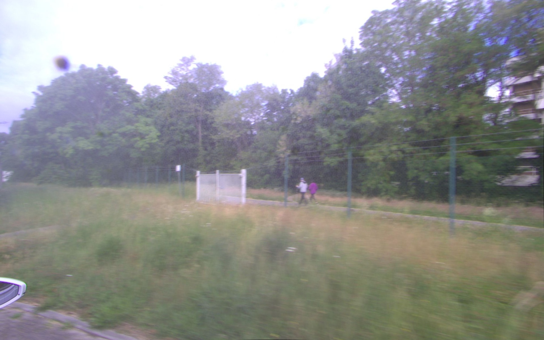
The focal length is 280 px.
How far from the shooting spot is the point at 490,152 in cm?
1427

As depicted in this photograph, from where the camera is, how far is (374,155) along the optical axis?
17.4 meters

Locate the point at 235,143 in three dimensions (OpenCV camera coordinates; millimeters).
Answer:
(-4991, -4147, 38013)

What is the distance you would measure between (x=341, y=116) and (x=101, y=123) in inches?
1002

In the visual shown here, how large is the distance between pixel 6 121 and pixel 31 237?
13984 millimetres

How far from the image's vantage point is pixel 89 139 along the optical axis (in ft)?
93.0

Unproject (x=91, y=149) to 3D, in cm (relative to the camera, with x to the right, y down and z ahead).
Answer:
(-1886, -261, 2897)

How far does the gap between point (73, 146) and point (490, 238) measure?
31.4 metres

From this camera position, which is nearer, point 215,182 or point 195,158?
point 215,182

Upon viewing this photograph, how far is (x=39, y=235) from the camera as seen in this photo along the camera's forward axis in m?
5.95

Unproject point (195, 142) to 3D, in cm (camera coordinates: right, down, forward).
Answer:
(-1342, -552, 4851)

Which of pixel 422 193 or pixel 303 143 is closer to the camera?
pixel 422 193

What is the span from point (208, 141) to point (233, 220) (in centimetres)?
4186

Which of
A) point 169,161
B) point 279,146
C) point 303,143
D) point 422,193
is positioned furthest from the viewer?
point 169,161

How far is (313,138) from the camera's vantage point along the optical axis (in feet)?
79.3

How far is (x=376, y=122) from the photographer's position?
16.3 metres

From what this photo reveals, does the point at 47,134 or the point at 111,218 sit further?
the point at 47,134

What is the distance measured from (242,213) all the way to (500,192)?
17.5 m

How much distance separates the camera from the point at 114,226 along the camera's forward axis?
18.6 feet

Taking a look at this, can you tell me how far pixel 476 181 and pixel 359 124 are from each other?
762 centimetres

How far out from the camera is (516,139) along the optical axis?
13998 mm

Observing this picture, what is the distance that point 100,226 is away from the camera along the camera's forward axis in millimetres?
5700

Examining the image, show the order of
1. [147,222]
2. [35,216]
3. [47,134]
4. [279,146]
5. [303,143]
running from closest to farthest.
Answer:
[147,222], [35,216], [303,143], [279,146], [47,134]
